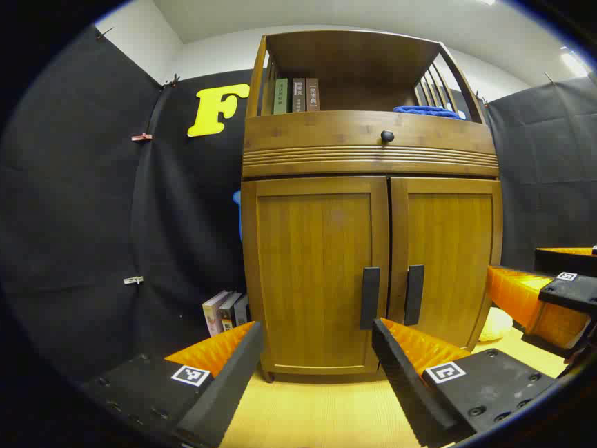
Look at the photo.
[INFO] the blue cloth distance to camera: 43.2 centimeters
[INFO] round knob (x, y): (387, 135)
[INFO] point (344, 179) observed depth: 39.8 centimeters
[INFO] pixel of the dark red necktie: not in this picture
[INFO] depth to the wooden shoe cabinet near (370, 243): 40.1 centimeters
[INFO] point (212, 123) distance to camera: 86.1 centimeters
